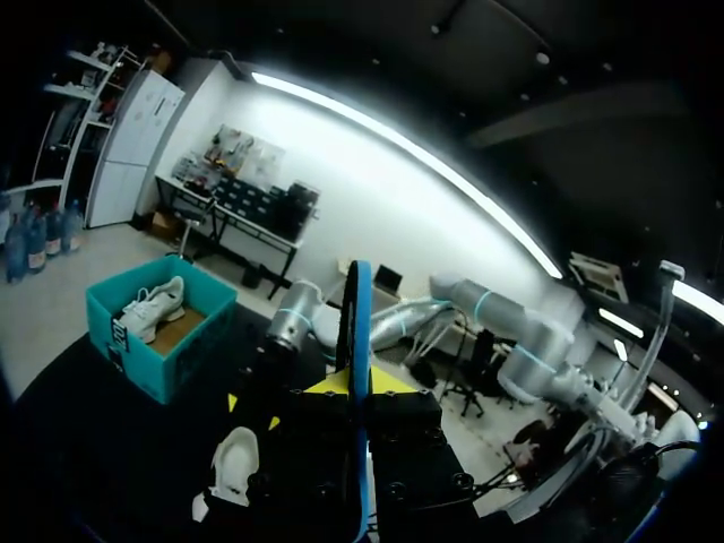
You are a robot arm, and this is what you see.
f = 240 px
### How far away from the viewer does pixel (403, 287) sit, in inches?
About 132.3 in

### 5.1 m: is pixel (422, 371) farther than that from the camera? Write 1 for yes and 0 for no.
0

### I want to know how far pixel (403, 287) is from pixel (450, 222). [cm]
About 118.4 cm

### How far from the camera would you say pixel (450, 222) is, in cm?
About 323.6 cm

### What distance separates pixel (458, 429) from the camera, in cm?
About 206.0 cm

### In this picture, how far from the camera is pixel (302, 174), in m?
About 2.833 m

